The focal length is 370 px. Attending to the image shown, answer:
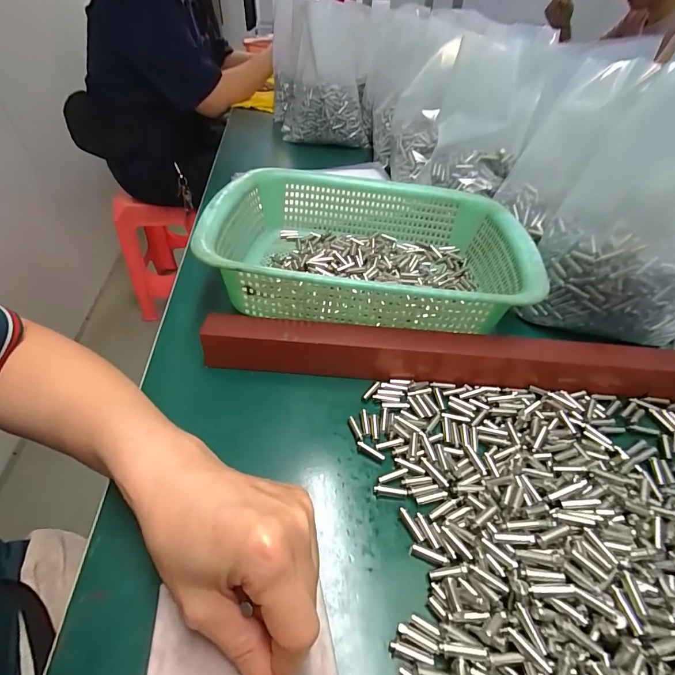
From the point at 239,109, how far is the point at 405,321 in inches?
36.54

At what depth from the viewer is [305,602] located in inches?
5.97

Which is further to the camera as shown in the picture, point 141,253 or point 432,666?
point 141,253

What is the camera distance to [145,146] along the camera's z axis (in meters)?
1.051

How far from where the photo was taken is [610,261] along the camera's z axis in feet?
0.985

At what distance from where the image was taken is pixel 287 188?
43.8 centimetres

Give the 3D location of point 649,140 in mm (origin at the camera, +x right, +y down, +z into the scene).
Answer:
(270, -170, 317)

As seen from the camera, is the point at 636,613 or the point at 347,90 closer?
the point at 636,613

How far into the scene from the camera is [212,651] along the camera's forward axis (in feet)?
0.572

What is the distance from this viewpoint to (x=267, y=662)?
158 millimetres

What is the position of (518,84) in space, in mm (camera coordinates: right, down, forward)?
(209, -293, 425)

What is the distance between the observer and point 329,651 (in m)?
0.175

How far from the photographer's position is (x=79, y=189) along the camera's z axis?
1333mm

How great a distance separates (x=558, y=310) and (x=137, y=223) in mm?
1381

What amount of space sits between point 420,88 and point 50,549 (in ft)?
2.395

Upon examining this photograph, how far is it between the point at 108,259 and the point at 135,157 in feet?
1.845

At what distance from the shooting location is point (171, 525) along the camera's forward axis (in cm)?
16.6

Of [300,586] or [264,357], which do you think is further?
[264,357]

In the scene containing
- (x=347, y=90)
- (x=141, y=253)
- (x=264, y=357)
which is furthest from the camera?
(x=141, y=253)

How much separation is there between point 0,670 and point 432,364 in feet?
1.261

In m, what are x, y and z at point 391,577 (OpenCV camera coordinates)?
(0.030, 0.133, 0.203)

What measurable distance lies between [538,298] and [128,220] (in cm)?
141.4

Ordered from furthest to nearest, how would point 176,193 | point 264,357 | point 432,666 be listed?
point 176,193 > point 264,357 > point 432,666
